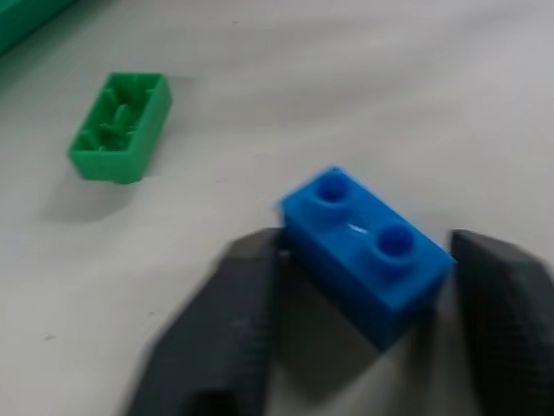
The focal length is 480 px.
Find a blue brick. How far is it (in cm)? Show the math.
Location: (366, 262)
Edges: (323, 285), (396, 213)
Size in pixels = √((396 − 323)² + (285 − 213)²) = 103 px
Actual size ≈ 2.1 cm
Depth = focal length × actual size / size in pixels = 480 × 2.1 / 103 = 9.8 cm
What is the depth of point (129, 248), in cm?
11.9
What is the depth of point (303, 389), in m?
0.093
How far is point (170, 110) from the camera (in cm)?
15.2
